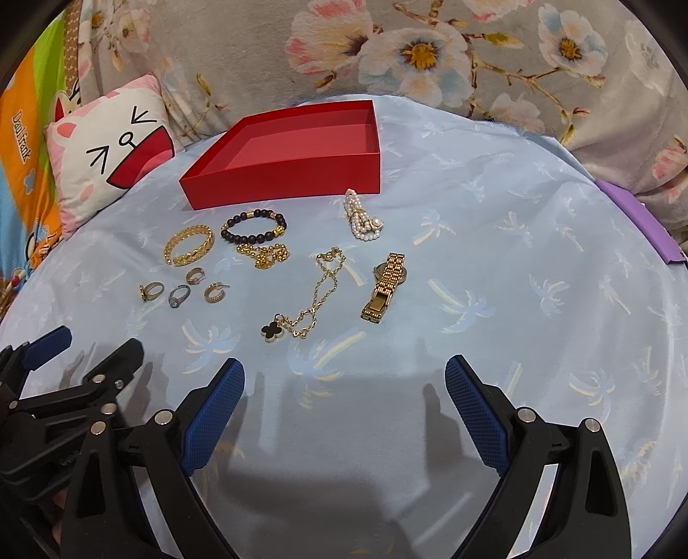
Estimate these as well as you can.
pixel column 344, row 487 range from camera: 0.098 metres
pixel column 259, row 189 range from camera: 0.275 metres
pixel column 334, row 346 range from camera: 0.152 metres
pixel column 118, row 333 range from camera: 0.162 metres
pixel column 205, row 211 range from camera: 0.288 metres
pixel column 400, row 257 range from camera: 0.194 metres
